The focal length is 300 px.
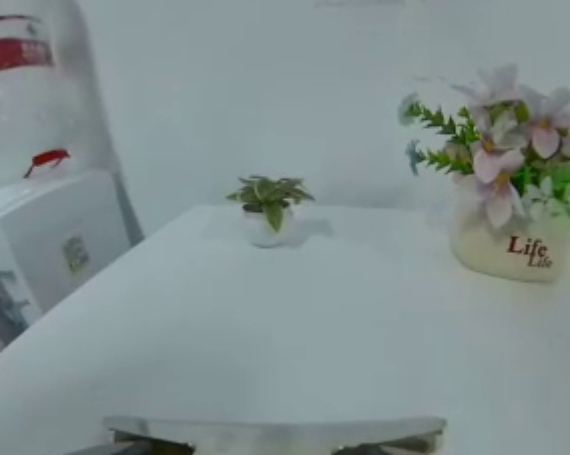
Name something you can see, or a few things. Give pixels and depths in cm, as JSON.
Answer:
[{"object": "cream pot", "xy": [510, 251], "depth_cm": 25.7}]

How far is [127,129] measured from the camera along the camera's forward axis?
0.584 meters

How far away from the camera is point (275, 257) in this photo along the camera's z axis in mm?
328

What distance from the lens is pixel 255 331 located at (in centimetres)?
21.6

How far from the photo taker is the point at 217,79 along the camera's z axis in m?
0.513

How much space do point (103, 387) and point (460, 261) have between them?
34.6 centimetres

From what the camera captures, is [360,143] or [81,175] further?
[81,175]

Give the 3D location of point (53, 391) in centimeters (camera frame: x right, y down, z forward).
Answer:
(-16.3, 10.8, 15.4)

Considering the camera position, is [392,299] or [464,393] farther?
[392,299]

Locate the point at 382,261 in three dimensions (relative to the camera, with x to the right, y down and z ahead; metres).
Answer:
(0.101, 0.033, 0.310)

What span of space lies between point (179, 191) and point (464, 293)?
53.4 centimetres

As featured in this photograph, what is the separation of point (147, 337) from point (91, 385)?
58 millimetres

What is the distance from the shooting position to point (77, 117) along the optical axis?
1.846 feet

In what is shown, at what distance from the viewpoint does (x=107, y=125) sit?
590 millimetres

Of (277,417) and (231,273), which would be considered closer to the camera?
(277,417)

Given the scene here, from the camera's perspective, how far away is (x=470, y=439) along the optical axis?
12.6cm

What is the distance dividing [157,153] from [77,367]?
1.621 feet

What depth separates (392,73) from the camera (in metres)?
0.452
